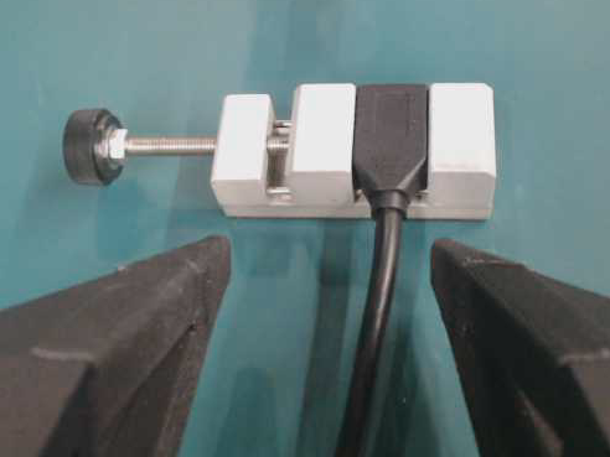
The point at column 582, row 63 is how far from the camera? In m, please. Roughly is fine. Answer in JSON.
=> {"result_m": 0.20}
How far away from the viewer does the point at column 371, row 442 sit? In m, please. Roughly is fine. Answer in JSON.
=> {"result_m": 0.16}
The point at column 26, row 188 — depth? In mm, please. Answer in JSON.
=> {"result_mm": 202}
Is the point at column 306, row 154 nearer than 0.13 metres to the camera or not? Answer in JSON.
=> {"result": false}
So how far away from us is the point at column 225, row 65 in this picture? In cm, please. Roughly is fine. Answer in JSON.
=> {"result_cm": 21}
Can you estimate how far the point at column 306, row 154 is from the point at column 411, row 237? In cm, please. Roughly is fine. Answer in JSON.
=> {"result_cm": 3}
